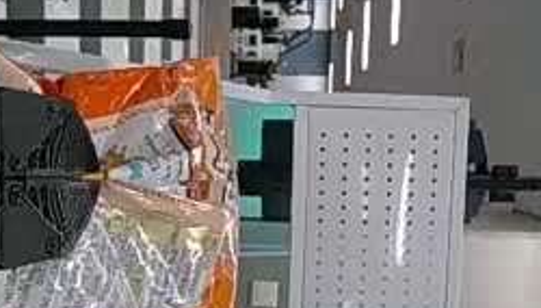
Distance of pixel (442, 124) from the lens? Estimated at 53.6 centimetres.
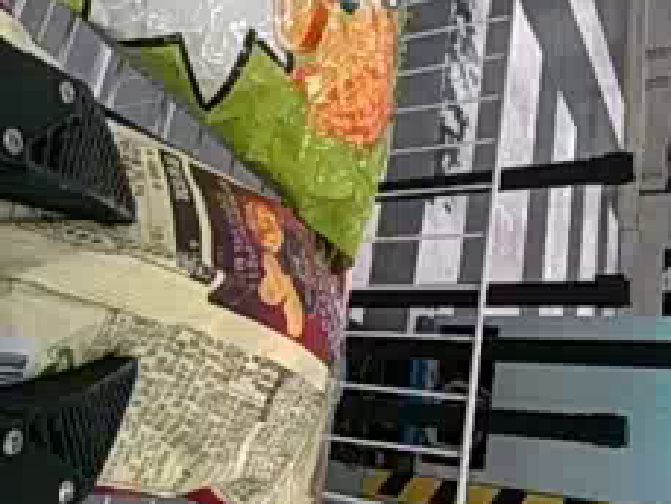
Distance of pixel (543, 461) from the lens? Estimated at 187.4 centimetres.
